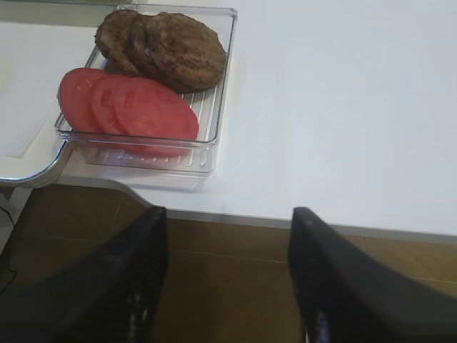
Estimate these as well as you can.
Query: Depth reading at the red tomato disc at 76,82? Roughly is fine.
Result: 300 millimetres
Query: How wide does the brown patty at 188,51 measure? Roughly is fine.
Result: 86 millimetres
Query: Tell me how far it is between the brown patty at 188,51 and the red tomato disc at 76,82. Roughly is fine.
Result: 113 millimetres
